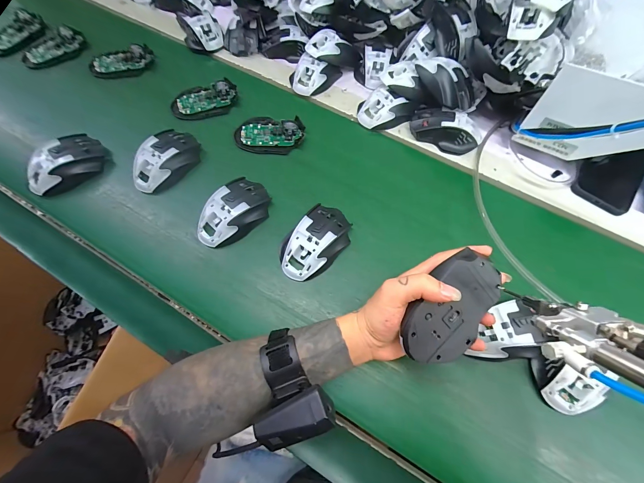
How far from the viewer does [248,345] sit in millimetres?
287

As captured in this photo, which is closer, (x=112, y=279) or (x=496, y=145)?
(x=112, y=279)

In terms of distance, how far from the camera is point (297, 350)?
271 millimetres

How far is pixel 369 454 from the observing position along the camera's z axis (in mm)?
301

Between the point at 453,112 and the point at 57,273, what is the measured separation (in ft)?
1.997

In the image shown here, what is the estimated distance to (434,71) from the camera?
0.437 meters

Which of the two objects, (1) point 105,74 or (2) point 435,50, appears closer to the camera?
(2) point 435,50

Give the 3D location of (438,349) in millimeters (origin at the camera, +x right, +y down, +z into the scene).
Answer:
(108, 100, 260)

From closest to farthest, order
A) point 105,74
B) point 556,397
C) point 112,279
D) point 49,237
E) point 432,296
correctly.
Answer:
point 432,296 → point 556,397 → point 112,279 → point 49,237 → point 105,74

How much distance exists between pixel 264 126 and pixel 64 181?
12.41 inches

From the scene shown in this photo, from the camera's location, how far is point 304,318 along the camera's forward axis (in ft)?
1.171

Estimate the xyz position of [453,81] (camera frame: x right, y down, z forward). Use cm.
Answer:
(20.1, -24.3, 42.6)

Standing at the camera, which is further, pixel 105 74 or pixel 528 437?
pixel 105 74

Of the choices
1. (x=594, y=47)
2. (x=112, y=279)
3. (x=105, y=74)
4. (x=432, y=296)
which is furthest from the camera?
(x=105, y=74)

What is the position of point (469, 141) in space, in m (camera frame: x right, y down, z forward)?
(0.234, -0.158, 0.444)

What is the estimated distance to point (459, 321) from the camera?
0.261m

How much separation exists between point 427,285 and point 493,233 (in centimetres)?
18.7

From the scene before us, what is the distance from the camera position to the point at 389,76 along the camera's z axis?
0.463 m

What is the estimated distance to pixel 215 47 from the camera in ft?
1.783

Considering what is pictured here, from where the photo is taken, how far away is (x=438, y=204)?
429 mm

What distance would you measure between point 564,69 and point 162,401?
57.9 centimetres

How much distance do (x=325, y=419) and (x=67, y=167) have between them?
0.513 metres

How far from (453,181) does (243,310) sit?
362 mm
